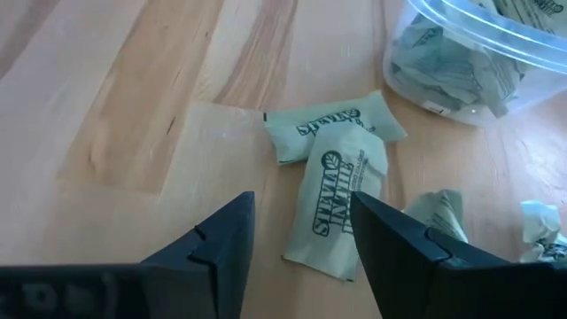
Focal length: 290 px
I need the approach-axis distance from the fingertips to the pale green sachet near 347,163. (in inches) Answer in JSON.
Answer:
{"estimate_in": 0.5}
To center the gripper on the pale green sachet near 347,163, go left or right? Answer in JSON.
Answer:
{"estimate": "right"}
